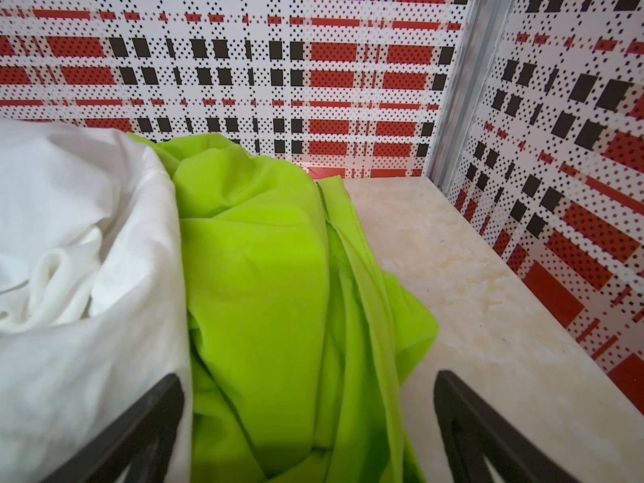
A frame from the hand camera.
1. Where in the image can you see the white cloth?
(x=25, y=250)
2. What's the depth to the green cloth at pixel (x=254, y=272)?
roughly 12.8 centimetres
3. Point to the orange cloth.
no orange cloth in view
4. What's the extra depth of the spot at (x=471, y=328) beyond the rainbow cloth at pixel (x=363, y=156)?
rainbow cloth not found
